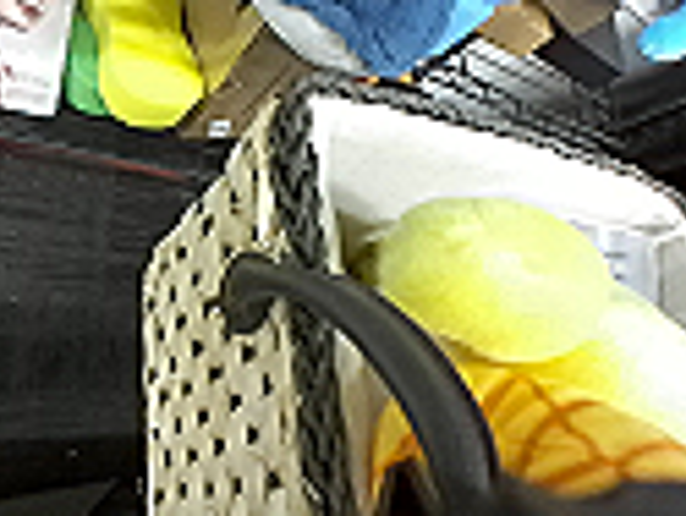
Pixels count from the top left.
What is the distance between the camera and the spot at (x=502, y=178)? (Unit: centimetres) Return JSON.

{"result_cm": 29.1}

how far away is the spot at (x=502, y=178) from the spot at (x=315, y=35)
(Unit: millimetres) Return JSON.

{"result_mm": 186}

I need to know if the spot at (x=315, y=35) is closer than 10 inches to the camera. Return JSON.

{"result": false}

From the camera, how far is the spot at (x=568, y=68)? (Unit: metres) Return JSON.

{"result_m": 0.654}

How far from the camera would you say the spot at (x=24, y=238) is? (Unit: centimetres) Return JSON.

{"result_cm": 78.1}

